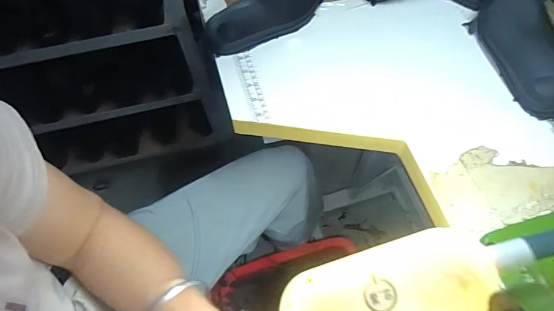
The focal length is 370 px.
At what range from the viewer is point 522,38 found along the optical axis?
1.694ft

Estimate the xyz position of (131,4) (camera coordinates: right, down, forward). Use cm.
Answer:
(-28.8, -29.8, 72.2)

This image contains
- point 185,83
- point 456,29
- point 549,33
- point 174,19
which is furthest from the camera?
point 185,83

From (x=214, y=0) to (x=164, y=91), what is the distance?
0.41 meters

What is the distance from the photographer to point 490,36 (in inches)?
21.23

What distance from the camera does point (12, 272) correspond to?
0.817ft

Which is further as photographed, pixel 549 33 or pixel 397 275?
pixel 549 33

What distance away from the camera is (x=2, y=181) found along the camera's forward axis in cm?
24.6

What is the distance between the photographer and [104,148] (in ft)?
3.85

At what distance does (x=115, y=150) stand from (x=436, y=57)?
991 mm

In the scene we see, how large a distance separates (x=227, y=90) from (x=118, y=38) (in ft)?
1.28

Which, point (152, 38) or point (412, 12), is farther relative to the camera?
point (152, 38)

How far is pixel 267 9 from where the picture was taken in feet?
1.80

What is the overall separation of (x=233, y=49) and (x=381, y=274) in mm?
467

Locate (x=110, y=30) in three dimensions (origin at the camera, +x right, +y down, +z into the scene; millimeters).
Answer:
(-343, -257, 755)

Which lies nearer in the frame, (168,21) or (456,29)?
(456,29)

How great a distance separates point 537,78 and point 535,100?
3.0cm

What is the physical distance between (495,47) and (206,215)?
19.95 inches

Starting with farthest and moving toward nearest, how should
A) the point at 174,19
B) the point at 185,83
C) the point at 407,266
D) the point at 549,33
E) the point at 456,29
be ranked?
the point at 185,83
the point at 174,19
the point at 456,29
the point at 549,33
the point at 407,266

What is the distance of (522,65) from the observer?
50.7cm

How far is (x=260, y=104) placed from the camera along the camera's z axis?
1.676 ft

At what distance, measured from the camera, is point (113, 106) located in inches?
38.59

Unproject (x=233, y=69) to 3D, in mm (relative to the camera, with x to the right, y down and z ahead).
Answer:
(-64, -128, 543)
